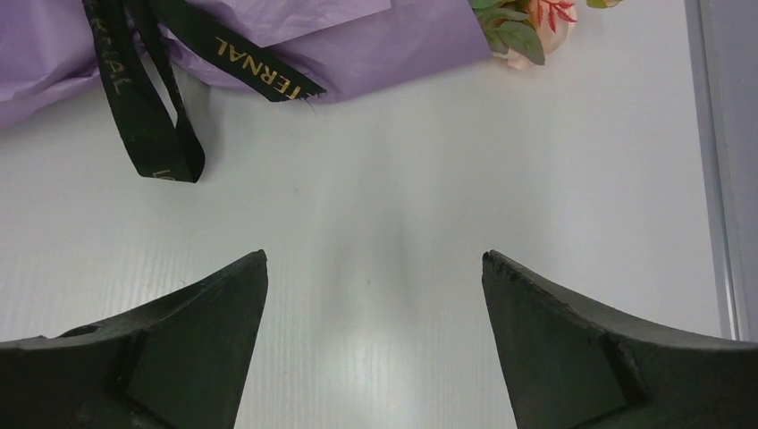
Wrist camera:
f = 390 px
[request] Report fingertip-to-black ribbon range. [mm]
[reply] 133 millimetres
